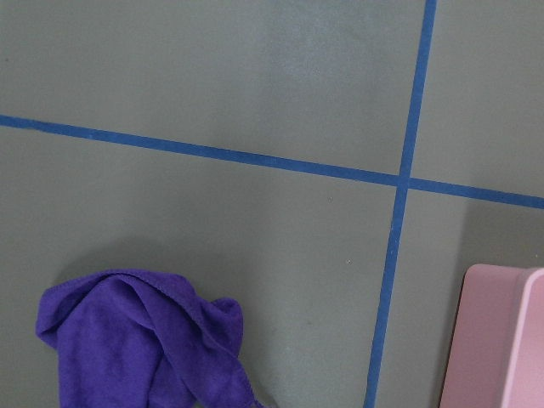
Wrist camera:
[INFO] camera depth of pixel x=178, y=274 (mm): 361
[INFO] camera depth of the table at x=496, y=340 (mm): 271
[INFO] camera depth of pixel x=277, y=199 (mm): 357
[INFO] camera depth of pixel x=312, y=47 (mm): 360
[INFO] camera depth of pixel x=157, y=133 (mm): 362
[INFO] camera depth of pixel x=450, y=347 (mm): 350
